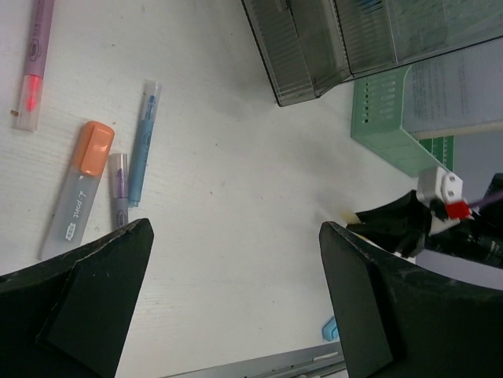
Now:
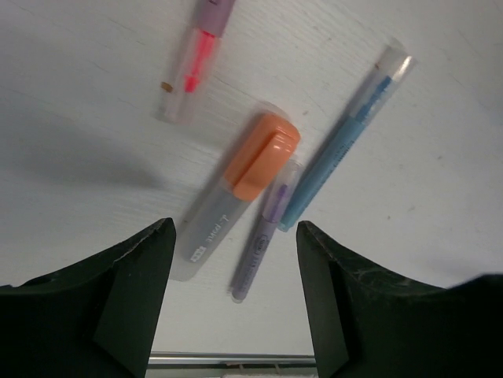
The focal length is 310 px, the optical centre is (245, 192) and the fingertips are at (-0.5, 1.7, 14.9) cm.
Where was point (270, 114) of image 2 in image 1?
[90, 121]
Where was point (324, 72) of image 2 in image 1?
[115, 99]
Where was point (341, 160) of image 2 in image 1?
[149, 145]
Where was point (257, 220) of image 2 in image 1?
[111, 200]
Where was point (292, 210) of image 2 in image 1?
[134, 188]
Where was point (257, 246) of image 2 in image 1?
[119, 220]
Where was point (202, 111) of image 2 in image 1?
[44, 127]
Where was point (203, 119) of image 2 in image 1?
[46, 132]
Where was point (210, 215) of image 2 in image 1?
[71, 197]
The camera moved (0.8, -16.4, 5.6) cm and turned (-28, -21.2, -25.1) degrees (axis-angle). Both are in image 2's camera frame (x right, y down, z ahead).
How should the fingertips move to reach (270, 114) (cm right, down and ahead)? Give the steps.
In image 1: (90, 121)
Lens distortion: small
Corrected for the turn = (90, 121) rotated by (28, 21.2, 25.1) degrees = (278, -107)
Disparity in y = -107 - 114 = -221 px
Pixels from centre = -107 - 192 = -299 px
Depth = (focal length * move down - pixels from centre * move ahead) / disparity = (310 * (-16.4) - (-299) * 5.6) / (-221) = (-5084 - (-1674.4)) / (-221) = -3409.6 / (-221) = 15.4 cm
Right of the camera = (x - centre x) * depth / focal length = (270 - 245) * 15.4 / 310 = 1.2 cm
Down from the camera = (y - centre y) * depth / focal length = (114 - 192) * 15.4 / 310 = -3.9 cm
Offset = (right, down, depth) - fingertips = (1.2, -3.9, 15.4) - (-0.5, 1.7, 14.9) = (1.7, -5.6, 0.5) cm
Between the fingers? no
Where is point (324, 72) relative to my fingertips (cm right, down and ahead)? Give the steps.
In image 1: (115, 99)
Lens distortion: small
Corrected for the turn = (115, 99) rotated by (28, 21.2, 25.1) degrees = (317, -136)
Disparity in y = -136 - 72 = -208 px
Pixels from centre = -136 - 192 = -328 px
Depth = (focal length * move down - pixels from centre * move ahead) / disparity = (310 * (-16.4) - (-328) * 5.6) / (-208) = (-5084 - (-1836.8)) / (-208) = -3247.2 / (-208) = 15.6 cm
Right of the camera = (x - centre x) * depth / focal length = (324 - 245) * 15.6 / 310 = 4.0 cm
Down from the camera = (y - centre y) * depth / focal length = (72 - 192) * 15.6 / 310 = -6.0 cm
Offset = (right, down, depth) - fingertips = (4.0, -6.0, 15.6) - (-0.5, 1.7, 14.9) = (4.5, -7.7, 0.7) cm
Between the fingers? no
